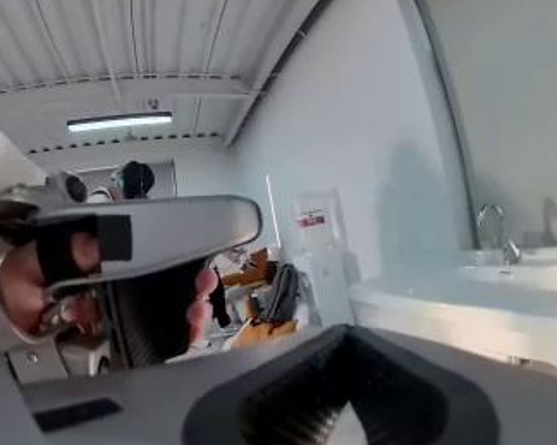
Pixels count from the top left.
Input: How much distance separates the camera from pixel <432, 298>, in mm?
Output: 645 millimeters
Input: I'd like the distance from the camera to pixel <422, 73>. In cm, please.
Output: 97.4 centimeters
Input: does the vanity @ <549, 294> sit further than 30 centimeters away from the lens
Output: Yes
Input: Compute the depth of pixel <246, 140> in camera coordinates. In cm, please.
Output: 345.6 centimeters
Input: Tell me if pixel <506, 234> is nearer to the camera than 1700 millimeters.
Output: Yes
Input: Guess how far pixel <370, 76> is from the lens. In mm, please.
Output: 1286 millimeters
